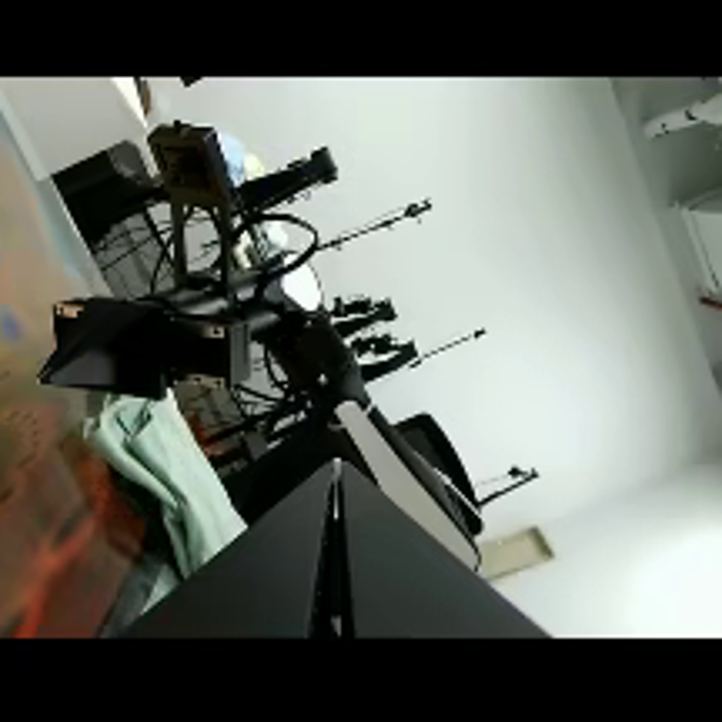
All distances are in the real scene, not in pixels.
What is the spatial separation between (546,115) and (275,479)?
359.3 cm

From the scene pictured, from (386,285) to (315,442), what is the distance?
3.192m

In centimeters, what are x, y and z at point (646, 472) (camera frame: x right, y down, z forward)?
(199.0, 78.2, 565.5)

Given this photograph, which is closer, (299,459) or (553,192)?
(299,459)

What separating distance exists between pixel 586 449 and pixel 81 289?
4870mm

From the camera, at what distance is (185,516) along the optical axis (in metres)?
1.011

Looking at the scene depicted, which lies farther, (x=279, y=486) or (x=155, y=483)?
(x=279, y=486)

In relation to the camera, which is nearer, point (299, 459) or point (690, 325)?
point (299, 459)

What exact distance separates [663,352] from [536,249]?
115.7 cm

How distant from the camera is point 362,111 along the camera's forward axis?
15.327 feet

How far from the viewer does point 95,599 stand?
80.2cm

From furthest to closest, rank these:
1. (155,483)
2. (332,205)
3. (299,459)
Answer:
(332,205) > (299,459) > (155,483)

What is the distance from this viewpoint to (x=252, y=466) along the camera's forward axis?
78.66 inches

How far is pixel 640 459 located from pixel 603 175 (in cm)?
198.9

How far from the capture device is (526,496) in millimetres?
5622

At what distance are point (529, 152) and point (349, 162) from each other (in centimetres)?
108.5

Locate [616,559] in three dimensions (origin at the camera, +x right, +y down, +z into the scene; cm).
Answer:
(160.9, 125.5, 509.4)

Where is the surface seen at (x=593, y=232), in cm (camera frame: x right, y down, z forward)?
(144.2, -80.0, 504.6)

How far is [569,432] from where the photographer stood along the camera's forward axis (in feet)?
18.032

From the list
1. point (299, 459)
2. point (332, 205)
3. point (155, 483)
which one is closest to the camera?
point (155, 483)

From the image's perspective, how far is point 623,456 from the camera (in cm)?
559.3

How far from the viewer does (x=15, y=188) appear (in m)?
1.058

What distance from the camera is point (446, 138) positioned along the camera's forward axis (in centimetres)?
477.0
